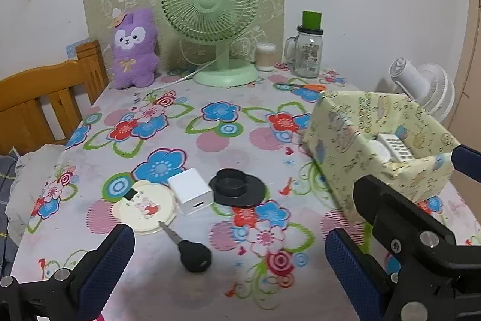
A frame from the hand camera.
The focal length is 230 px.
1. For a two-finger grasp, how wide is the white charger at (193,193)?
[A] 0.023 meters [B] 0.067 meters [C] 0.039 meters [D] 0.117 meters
[C]
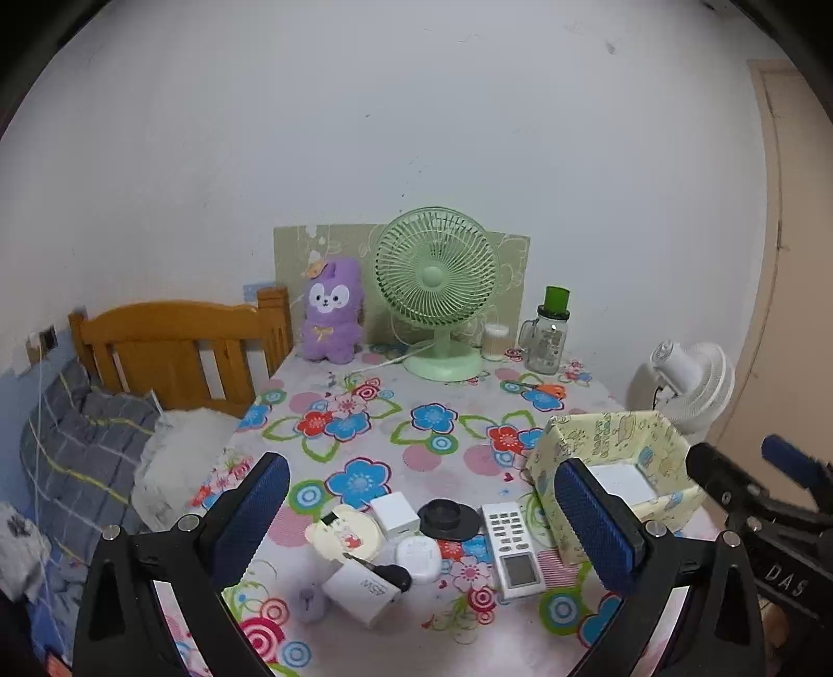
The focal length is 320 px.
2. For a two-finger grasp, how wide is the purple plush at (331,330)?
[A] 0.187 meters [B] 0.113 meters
[B]
